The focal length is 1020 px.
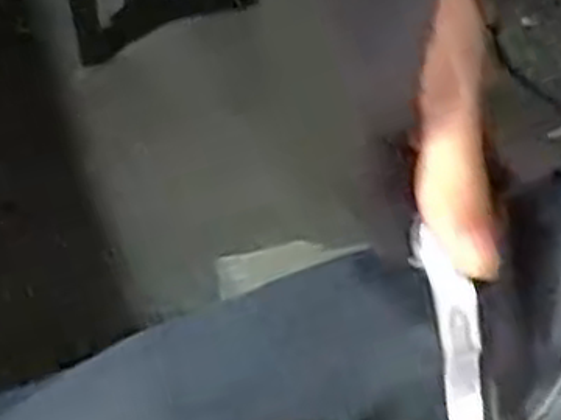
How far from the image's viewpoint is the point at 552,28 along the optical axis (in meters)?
1.341

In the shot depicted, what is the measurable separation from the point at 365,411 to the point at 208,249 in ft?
3.533

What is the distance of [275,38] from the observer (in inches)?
54.17

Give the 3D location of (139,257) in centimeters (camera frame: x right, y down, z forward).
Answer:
(-19.3, 6.5, 140.5)

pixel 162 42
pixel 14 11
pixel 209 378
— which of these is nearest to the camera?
pixel 209 378

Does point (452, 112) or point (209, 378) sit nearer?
point (452, 112)

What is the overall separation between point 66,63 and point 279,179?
36.1 centimetres

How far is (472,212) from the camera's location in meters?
0.315

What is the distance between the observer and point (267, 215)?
57.81 inches

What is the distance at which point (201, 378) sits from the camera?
1.289ft

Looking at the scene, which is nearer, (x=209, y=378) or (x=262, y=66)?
(x=209, y=378)

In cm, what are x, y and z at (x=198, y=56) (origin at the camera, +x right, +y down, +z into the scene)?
(-10.7, -20.1, 134.6)

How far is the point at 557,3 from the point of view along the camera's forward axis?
1.333 meters

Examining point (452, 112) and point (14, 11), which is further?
point (14, 11)

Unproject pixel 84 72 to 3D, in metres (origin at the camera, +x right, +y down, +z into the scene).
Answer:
(-0.242, -0.171, 1.272)

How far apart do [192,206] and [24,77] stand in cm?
30.6

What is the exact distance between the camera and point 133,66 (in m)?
1.308

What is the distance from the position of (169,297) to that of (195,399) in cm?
106.1

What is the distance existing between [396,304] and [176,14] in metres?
0.964

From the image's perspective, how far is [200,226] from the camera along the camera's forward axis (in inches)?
56.64

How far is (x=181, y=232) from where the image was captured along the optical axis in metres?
1.425

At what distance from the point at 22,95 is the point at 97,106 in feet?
0.322

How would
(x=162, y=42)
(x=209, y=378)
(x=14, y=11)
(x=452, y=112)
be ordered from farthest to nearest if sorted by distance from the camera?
1. (x=162, y=42)
2. (x=14, y=11)
3. (x=209, y=378)
4. (x=452, y=112)
